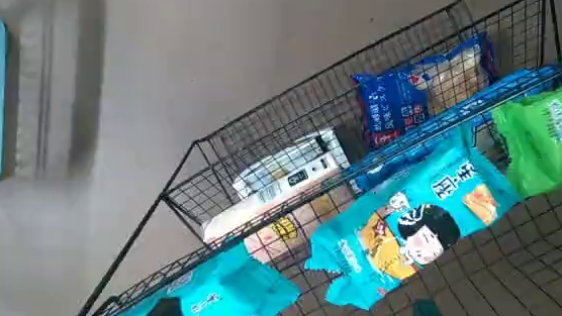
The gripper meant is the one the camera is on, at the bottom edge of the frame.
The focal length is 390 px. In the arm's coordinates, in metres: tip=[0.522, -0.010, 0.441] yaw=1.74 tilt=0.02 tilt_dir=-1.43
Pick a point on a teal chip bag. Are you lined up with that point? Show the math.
Teal chip bag: at (407, 234)
Spot straight below the gripper: (308, 253)
Error right in the image ~ 0.052 m
Error up in the image ~ 0.013 m
Image right, in the arm's axes = (cos(yaw), sin(yaw)) = (cos(1.74), sin(1.74)) = (-0.168, 0.986)
Image up, in the arm's axes = (-sin(yaw), cos(yaw)) = (-0.986, -0.168)
Move = error right * image right + error up * image up = 0.052 * (-0.168, 0.986) + 0.013 * (-0.986, -0.168) = (-0.022, 0.049) m
New position = tip + move = (0.522, -0.010) + (-0.022, 0.049) = (0.500, 0.039) m
Length of the move = sqrt((-0.022)**2 + 0.049**2) = 0.054 m
Lined up (within 0.02 m)? 0.054 >= 0.02, so no
